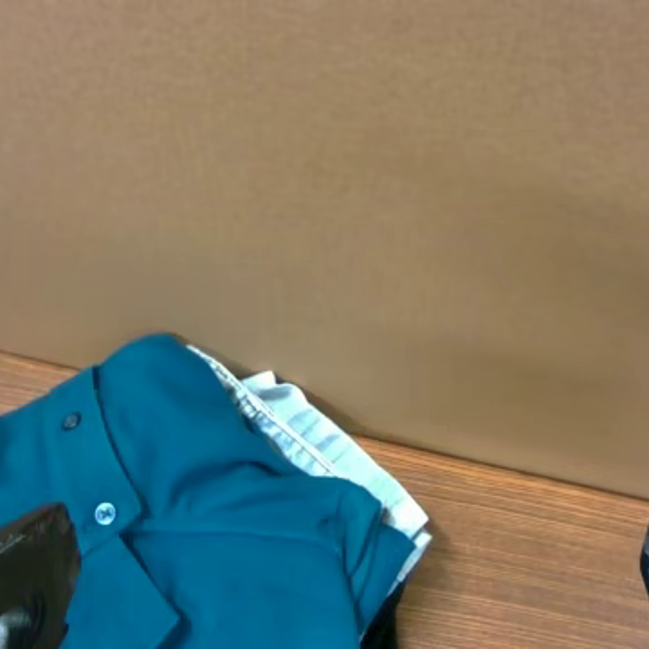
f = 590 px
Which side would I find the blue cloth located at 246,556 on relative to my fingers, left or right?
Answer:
Left
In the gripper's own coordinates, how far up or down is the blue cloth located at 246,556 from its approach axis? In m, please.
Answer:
Down: 0.180 metres
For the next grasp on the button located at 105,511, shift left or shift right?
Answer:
Left
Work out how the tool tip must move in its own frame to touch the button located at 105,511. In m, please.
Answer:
Left: 0.140 metres, then down: 0.157 metres, then forward: 0.168 metres
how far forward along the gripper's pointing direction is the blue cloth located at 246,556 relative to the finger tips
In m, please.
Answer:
~0.159 metres
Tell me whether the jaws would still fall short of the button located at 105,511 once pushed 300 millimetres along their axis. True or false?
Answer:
False
